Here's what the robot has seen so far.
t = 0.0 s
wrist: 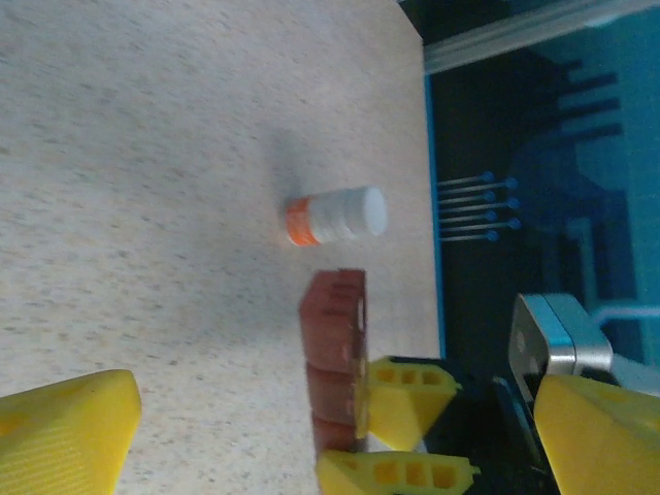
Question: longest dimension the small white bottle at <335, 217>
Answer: 86 millimeters

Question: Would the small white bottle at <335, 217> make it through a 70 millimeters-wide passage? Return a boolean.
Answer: True

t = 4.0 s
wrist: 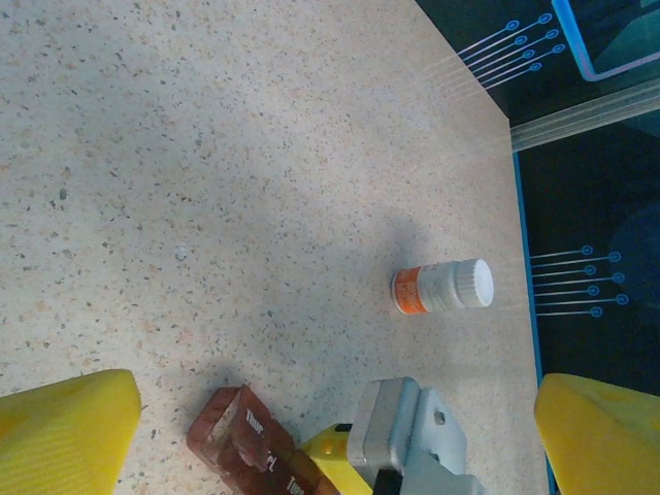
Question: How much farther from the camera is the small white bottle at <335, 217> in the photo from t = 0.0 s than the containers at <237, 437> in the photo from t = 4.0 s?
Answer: 114 millimeters

